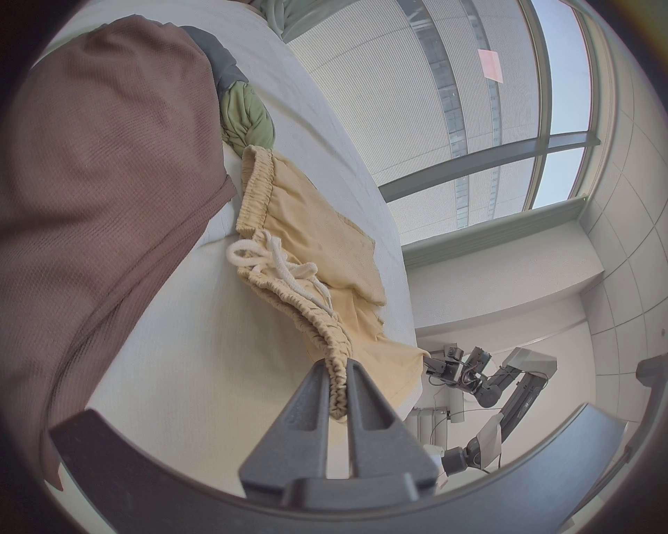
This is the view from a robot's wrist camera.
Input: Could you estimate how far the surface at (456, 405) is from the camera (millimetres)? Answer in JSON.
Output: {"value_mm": 1566}
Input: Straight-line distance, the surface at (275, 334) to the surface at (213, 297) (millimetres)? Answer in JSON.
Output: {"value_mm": 82}
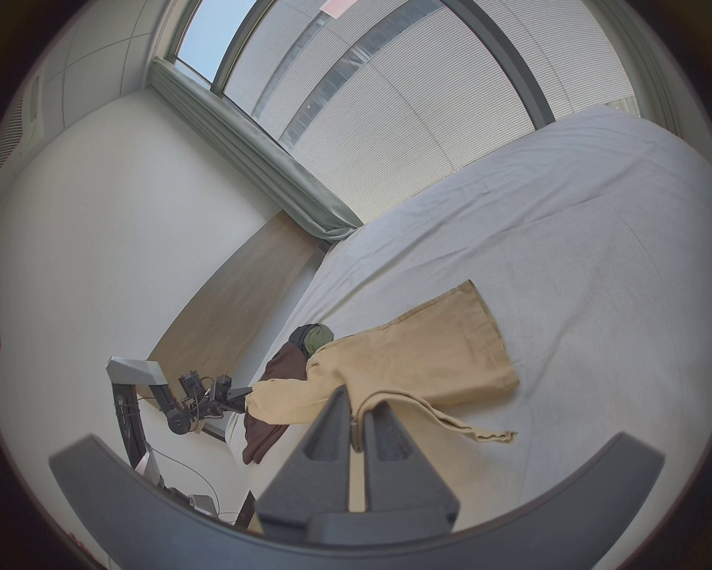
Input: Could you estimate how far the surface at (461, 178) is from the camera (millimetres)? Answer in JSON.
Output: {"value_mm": 737}
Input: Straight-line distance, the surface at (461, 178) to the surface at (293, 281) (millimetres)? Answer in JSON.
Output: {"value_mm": 1118}
